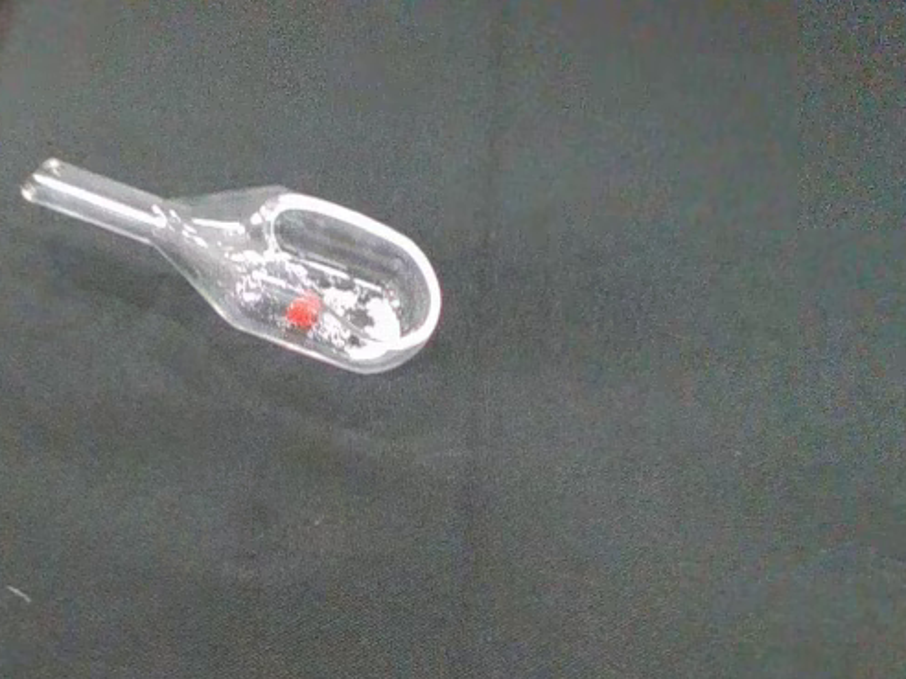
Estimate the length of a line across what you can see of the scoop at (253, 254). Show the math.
Actual size: about 10.9 cm
Endpoints: (35, 170), (437, 325)
Size in the image = sqrt((437 - 35)^2 + (325 - 170)^2) = 431 px
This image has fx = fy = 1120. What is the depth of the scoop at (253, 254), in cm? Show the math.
Distance = focal length * actual size / size in the image = 1120 * 10.9 / 431 = 28.3 cm
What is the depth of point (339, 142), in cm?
32.0
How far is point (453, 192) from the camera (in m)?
0.318
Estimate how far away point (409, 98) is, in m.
0.332
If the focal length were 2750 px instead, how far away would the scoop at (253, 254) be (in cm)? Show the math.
Distance = focal length * actual size / size in the image = 2750 * 10.9 / 431 = 69.5 cm
